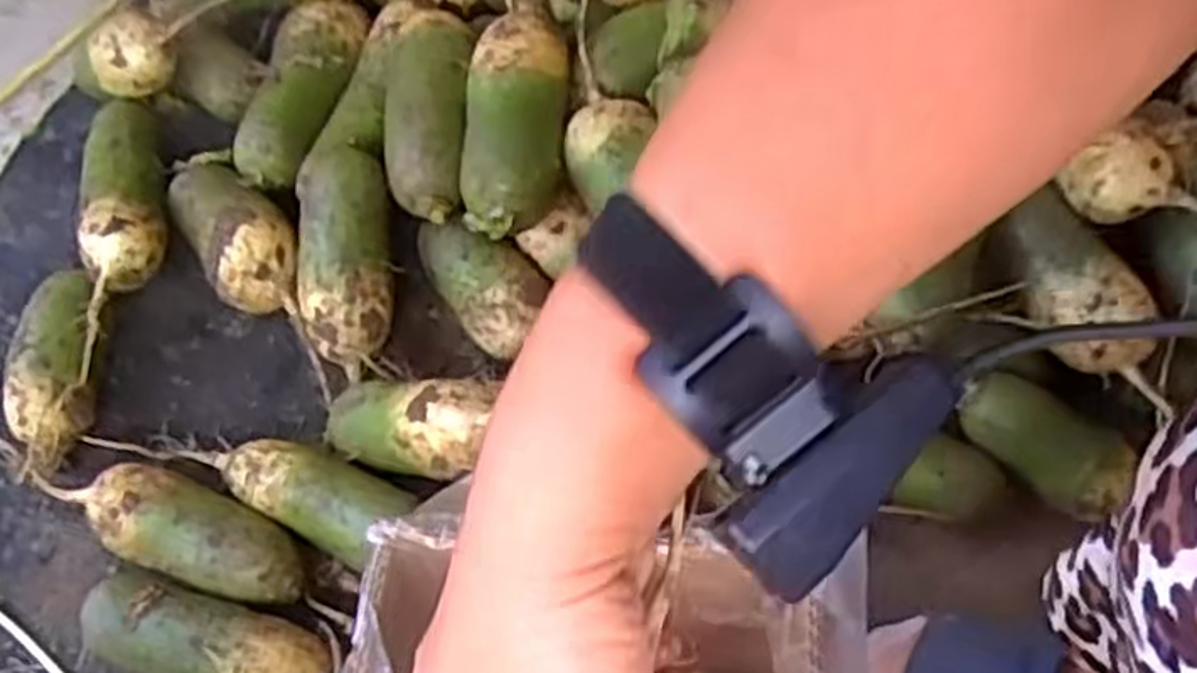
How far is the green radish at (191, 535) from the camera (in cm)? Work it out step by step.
Edge pixels: (85, 492), (305, 579)
Physical size ≈ 15.1 cm
Apparent size = √((305 - 85)² + (579 - 492)²) = 237 px
Focal length ≈ 1110 px
Depth = focal length × physical size / apparent size = 1110 × 15.1 / 237 = 70.7 cm
